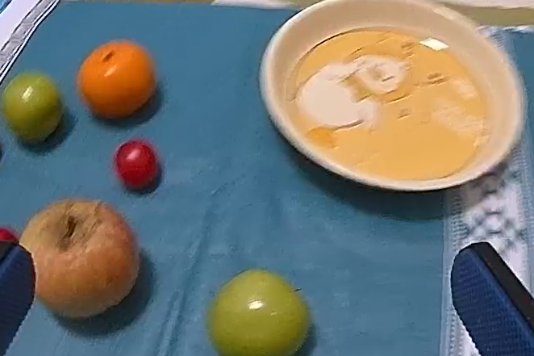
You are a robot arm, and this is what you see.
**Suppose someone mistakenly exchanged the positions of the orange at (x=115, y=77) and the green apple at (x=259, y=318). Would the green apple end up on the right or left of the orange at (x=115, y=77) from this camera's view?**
left

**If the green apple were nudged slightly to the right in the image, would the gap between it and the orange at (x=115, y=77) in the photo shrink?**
no

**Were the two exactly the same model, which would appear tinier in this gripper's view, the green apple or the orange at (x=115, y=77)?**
the orange

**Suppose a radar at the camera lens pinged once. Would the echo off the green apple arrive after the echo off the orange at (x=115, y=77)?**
no

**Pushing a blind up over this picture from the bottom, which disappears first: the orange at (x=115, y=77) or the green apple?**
the green apple

